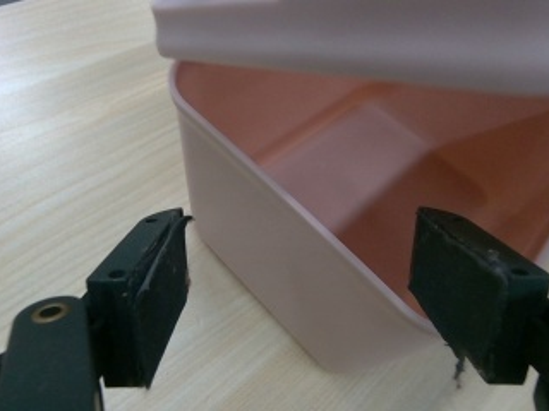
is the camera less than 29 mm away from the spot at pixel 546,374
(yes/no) No
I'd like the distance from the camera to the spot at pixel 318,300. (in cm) The spot at pixel 318,300 sits about 16.6 cm away.
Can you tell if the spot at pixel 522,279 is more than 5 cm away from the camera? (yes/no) Yes
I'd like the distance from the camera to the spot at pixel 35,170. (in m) I'd estimate 0.267 m.
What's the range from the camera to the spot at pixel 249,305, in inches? Looks like 9.3 in.
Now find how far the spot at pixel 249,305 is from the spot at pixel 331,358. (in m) Just about 0.063 m.
